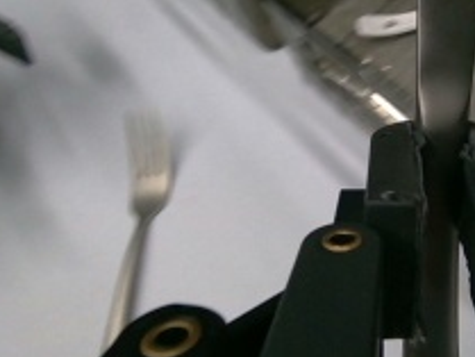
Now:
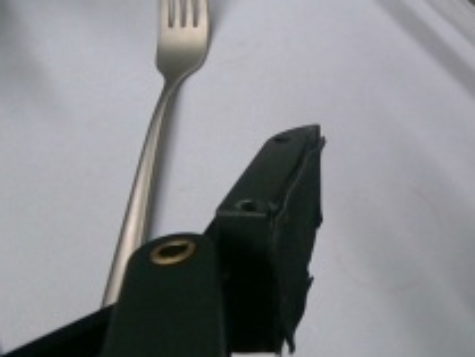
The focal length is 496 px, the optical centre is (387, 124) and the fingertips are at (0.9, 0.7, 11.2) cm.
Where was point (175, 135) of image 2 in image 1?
[145, 265]
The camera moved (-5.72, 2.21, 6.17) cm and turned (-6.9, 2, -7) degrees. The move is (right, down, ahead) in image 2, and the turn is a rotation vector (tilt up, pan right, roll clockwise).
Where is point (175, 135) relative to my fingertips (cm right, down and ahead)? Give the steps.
In image 1: (145, 265)
Lens distortion: small
Without the rotation = (145, 265) rotated by (6.9, -2, 7) degrees = (117, 173)
Shift in x = 117 - 175 = -58 px
Pixels from centre = 117 - 387 = -270 px
Depth = (focal length × move right - pixels from centre × move ahead) / shift = (496 × (-5.72) - (-270) × 6.17) / (-58) = (-2837.12 - (-1665.9)) / (-58) = -1171.22 / (-58) = 20.2 cm
Right of the camera = (x - centre x) × depth / focal length = (175 - 387) × 20.2 / 496 = -8.6 cm
Down from the camera = (y - centre y) × depth / focal length = (135 - 124) × 20.2 / 496 = 0.4 cm
From the fingertips = (right, down, depth) - fingertips = (-8.6, 0.4, 20.2) - (0.9, 0.7, 11.2) = (-9.5, -0.3, 9.0) cm
Would closing now pinch that exact spot? no
